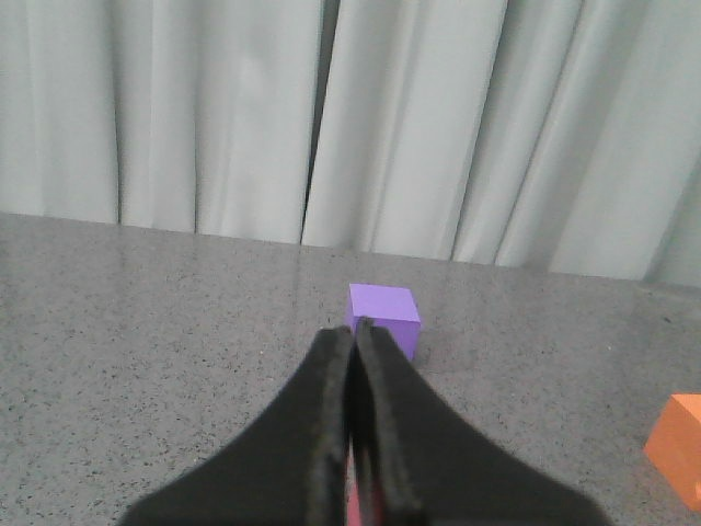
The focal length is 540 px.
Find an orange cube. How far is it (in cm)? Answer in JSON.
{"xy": [673, 448], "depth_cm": 42.1}
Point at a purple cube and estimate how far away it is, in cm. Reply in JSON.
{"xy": [390, 306], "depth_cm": 49.7}
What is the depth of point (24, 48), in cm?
63.8
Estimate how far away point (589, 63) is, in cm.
64.9
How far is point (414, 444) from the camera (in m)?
0.071
